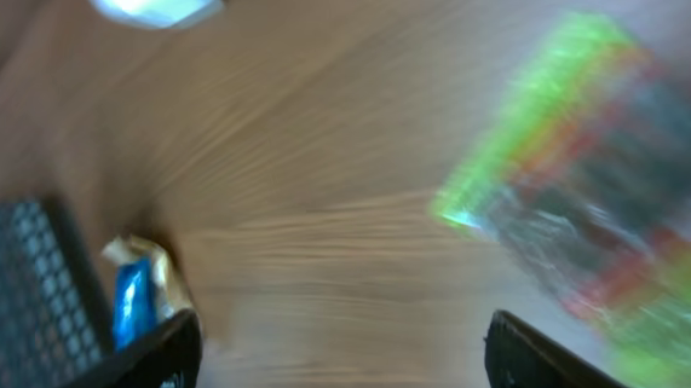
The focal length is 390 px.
What depth does the camera see point (6, 98) at? Give it in metres. Leave out the unit. 0.748
How much further from the lens than point (155, 357) is point (69, 12)? Give it in metres. Leave out the unit. 0.446
How far does the camera sit from point (57, 299)? Give it in metres. Leave out the unit. 0.664
Camera distance of point (138, 73)? Give it in metres. Leave out the unit. 0.463
how far away is point (323, 207) from the camera in this shot
Give it in metres. Leave out the unit. 0.352
What's the distance to point (283, 197) from the camera position? Give it in metres. Leave out the unit. 0.377
